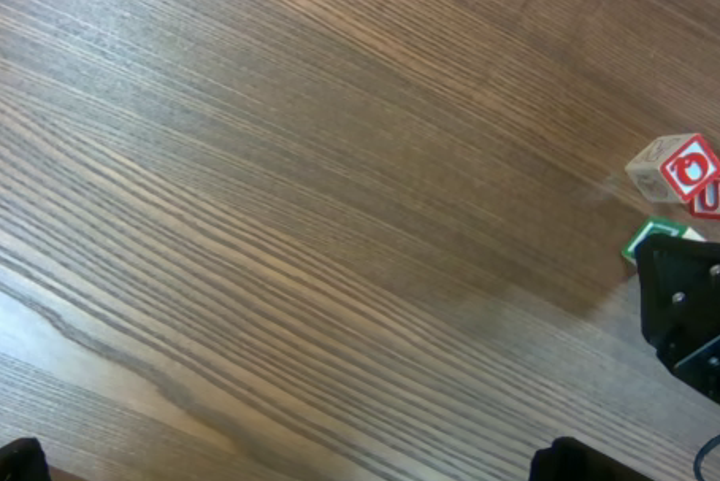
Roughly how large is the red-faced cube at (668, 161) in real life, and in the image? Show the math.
Physical size: about 4.1 cm
Endpoints: (652, 142), (696, 194)
Size in pixels = sqrt((696 - 652)^2 + (194 - 142)^2) = 68 px
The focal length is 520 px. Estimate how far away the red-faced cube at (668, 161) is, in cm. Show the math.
Depth = focal length * physical size / size in pixels = 520 * 4.1 / 68 = 31.4 cm
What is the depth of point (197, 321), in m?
0.336
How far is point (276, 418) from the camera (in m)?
0.352
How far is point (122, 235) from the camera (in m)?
0.322
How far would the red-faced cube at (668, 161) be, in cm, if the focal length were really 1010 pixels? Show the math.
Depth = focal length * physical size / size in pixels = 1010 * 4.1 / 68 = 60.9 cm
